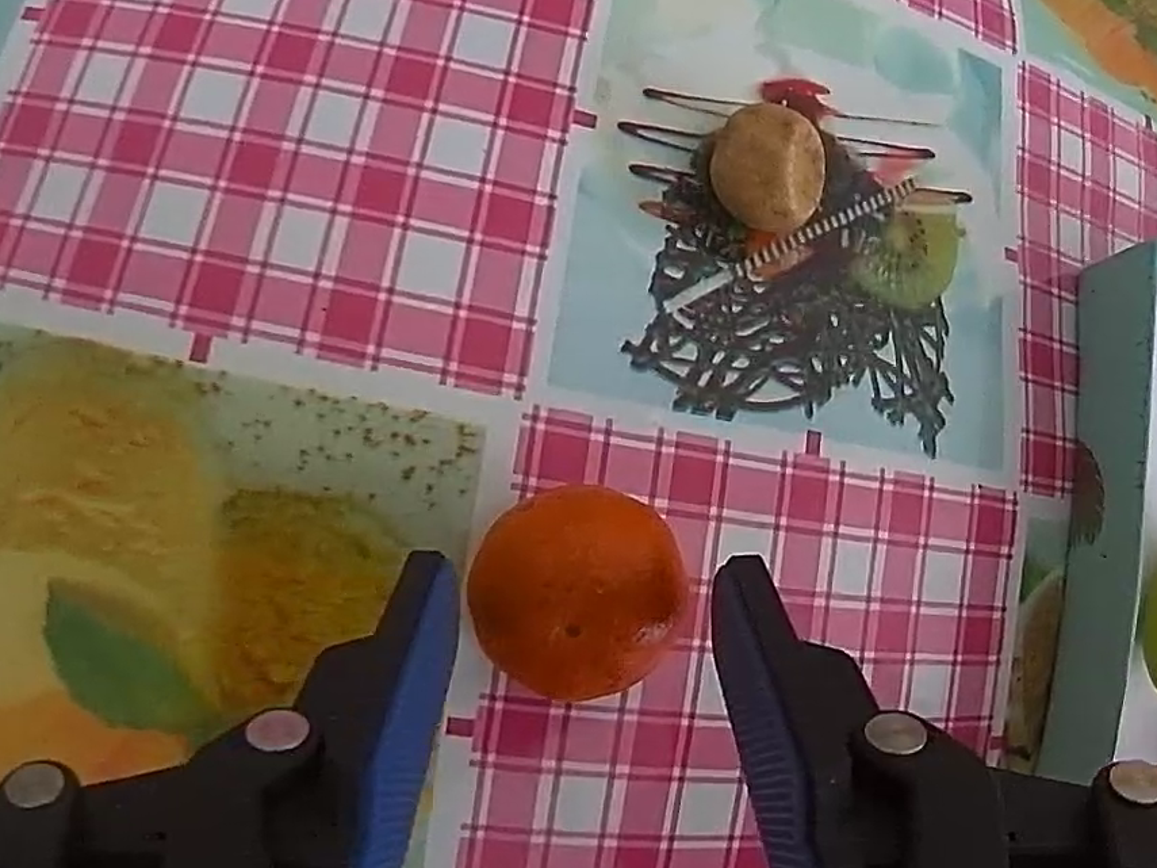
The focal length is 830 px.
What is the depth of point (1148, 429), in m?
0.158
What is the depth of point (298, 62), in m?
0.157
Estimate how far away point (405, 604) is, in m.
0.102
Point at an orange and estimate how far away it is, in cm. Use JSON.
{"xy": [574, 589], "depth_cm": 12.2}
